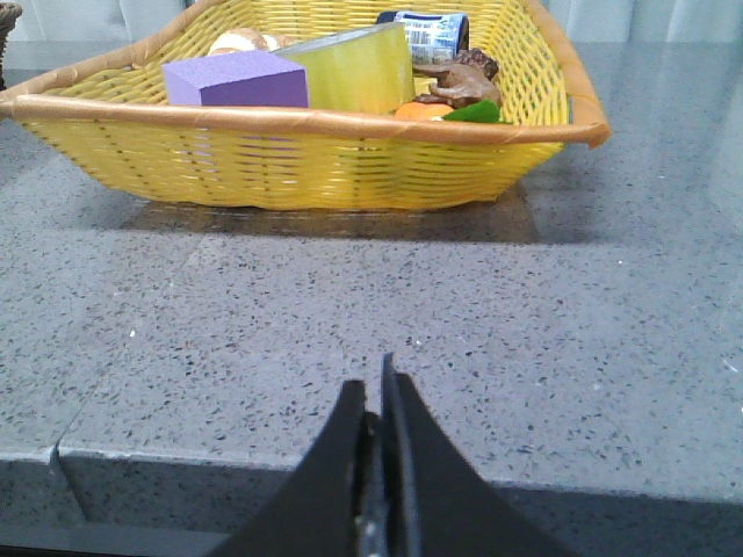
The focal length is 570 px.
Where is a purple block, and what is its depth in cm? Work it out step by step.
Pixel: (257, 78)
Endpoints: (164, 76), (305, 79)
Span in the image = √((305 − 164)² + (79 − 76)²) = 141 px
Physical span ≈ 7.9 cm
Depth = focal length × physical span / span in the image = 570 × 7.9 / 141 = 31.9 cm
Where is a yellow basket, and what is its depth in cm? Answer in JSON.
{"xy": [101, 109], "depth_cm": 26.3}
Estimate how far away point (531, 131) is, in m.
0.256
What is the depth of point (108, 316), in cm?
24.5
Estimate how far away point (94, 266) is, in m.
0.279
